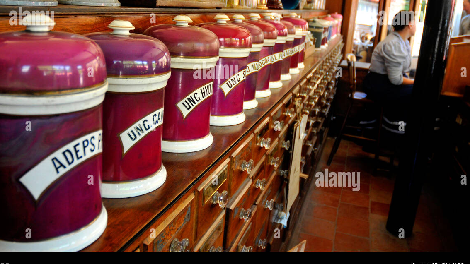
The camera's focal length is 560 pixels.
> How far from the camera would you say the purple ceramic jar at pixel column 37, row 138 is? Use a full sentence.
The distance from the camera to the purple ceramic jar at pixel column 37, row 138 comes out to 72.6 centimetres.
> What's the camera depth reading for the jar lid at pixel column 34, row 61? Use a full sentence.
Looking through the camera, the jar lid at pixel column 34, row 61 is about 70.2 centimetres away.
